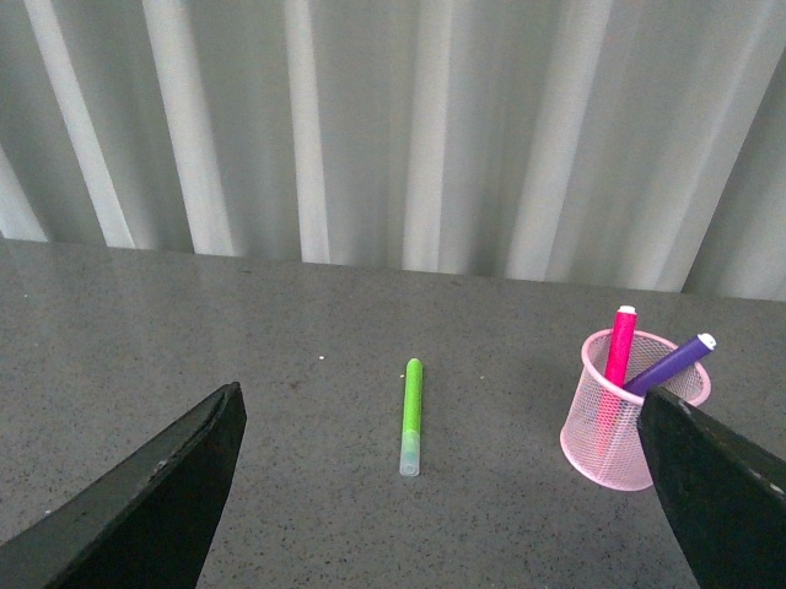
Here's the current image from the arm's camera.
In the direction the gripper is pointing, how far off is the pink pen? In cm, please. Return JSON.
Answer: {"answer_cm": 21.6}
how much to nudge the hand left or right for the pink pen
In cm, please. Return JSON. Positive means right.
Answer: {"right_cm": 15.7}
